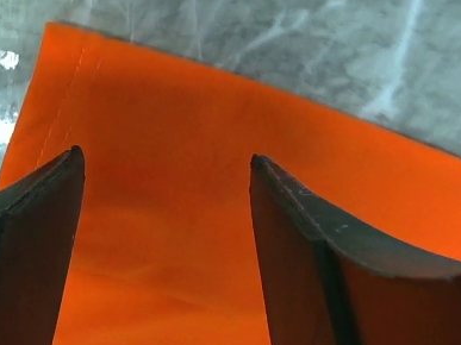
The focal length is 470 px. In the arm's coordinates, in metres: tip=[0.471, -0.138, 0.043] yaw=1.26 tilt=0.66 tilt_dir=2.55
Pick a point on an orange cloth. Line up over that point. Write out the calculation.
Orange cloth: pixel (163, 312)
Where the gripper would land: (154, 138)
Offset right in the picture: about 0.003 m
Offset up in the picture: about -0.079 m
Picture right, in the arm's axes = (cos(yaw), sin(yaw)) = (cos(1.26), sin(1.26)) = (0.306, 0.952)
Picture up, in the arm's axes = (-sin(yaw), cos(yaw)) = (-0.952, 0.306)
Move = offset right * picture right + offset up * picture up = 0.003 * (0.306, 0.952) + (-0.079) * (-0.952, 0.306) = (0.076, -0.021) m
New position = tip + move = (0.471, -0.138) + (0.076, -0.021) = (0.547, -0.159) m
Distance to move = sqrt(0.076^2 + (-0.021)^2) = 0.079 m
Already lined up (within 0.02 m)? 0.079 >= 0.02, so no
